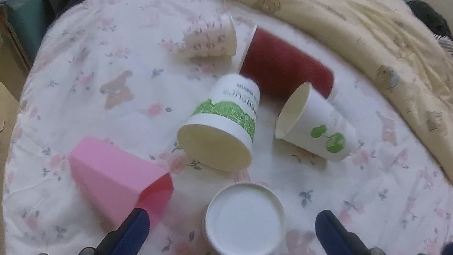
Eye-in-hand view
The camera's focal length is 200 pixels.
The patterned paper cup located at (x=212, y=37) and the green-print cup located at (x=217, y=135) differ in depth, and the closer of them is the green-print cup.
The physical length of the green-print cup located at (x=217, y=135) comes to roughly 3.7 in.
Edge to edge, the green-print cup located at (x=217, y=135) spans 2.3 in.
